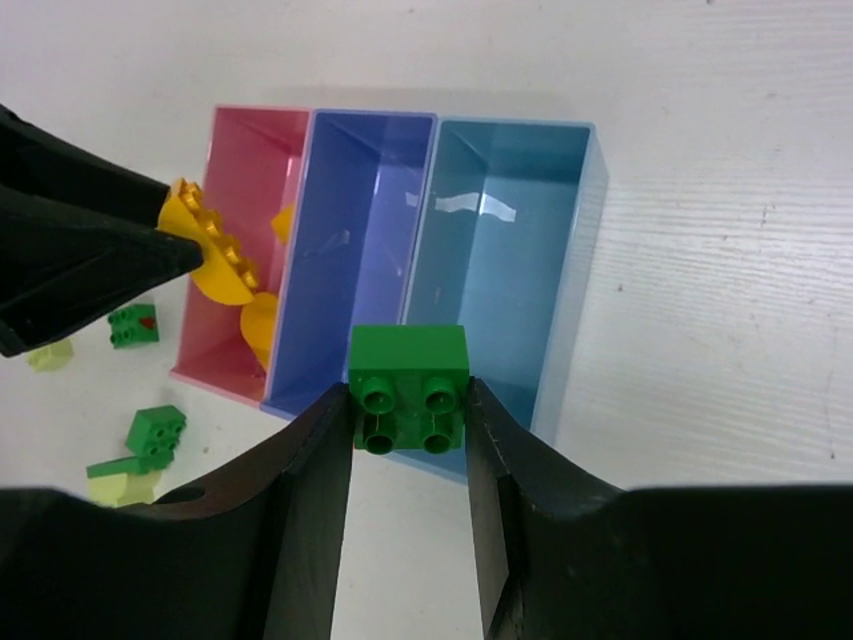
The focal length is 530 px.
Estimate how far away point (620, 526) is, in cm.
3.9
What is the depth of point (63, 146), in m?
0.24
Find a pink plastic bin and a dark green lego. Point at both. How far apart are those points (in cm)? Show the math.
Pink plastic bin: pixel (253, 176), depth ≈ 34.4 cm
Dark green lego: pixel (409, 372), depth ≈ 13.6 cm
Difference across the image ≈ 15.5 cm
Depth difference = 34.4 − 13.6 = 20.8 cm
Total distance = √(difference across the image² + depth difference²) = √(15.5² + 20.8²) = 25.9 cm
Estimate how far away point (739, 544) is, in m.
0.03
